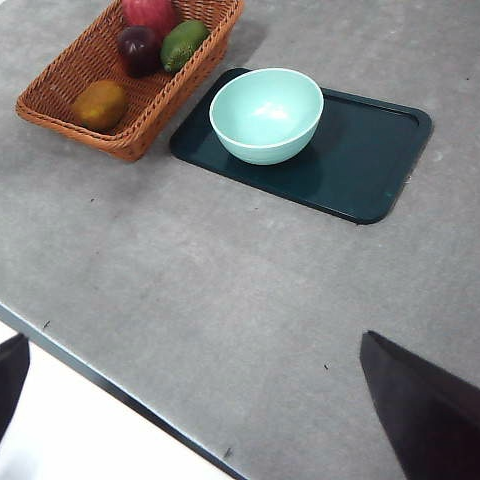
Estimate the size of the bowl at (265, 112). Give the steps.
Physical size ≈ 12.1 cm
Edge pixels: (229, 151), (305, 75)
Apparent size = √((305 - 229)² + (151 - 75)²) = 107 px
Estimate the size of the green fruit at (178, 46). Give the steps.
Physical size ≈ 7.6 cm
Edge pixels: (162, 63), (202, 23)
Apparent size = √((202 - 162)² + (63 - 23)²) = 57 px
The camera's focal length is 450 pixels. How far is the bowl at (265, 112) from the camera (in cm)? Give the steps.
Depth = focal length × physical size / apparent size = 450 × 12.1 / 107 = 50.9 cm
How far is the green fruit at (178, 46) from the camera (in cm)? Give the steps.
Depth = focal length × physical size / apparent size = 450 × 7.6 / 57 = 60.0 cm
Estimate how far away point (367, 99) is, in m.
0.535
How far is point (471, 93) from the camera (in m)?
0.517
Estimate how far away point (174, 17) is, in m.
0.636
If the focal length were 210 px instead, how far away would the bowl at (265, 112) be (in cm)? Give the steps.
Depth = focal length × physical size / apparent size = 210 × 12.1 / 107 = 23.7 cm
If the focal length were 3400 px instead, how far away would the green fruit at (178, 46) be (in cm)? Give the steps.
Depth = focal length × physical size / apparent size = 3400 × 7.6 / 57 = 453.3 cm
